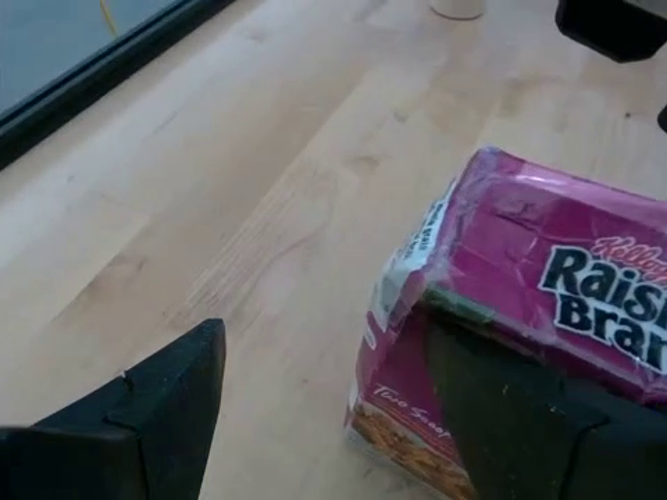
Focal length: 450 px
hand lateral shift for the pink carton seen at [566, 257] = 44 millimetres right
